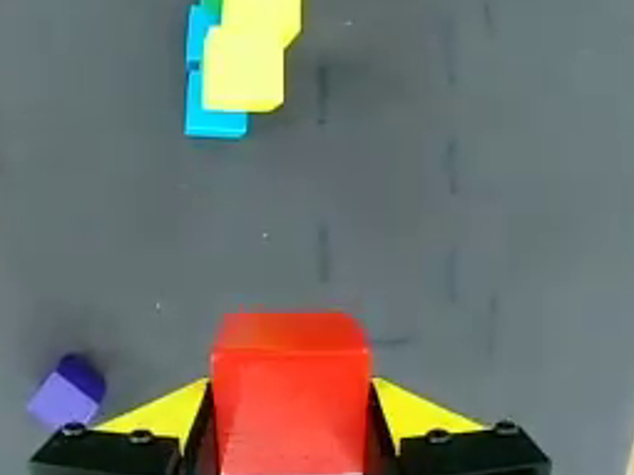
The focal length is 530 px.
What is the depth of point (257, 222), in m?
0.292
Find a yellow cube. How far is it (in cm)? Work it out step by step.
Position in the image: (239, 65)
Edges: (202, 68), (282, 68)
Apparent size = 282 − 202 = 80 px
Physical size ≈ 3.1 cm
Distance from the camera = focal length × physical size ÷ apparent size = 530 × 3.1 ÷ 80 = 20.5 cm
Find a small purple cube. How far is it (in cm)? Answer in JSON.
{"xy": [70, 399], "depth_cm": 23.7}
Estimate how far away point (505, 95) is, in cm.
33.2
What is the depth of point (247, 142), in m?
0.290
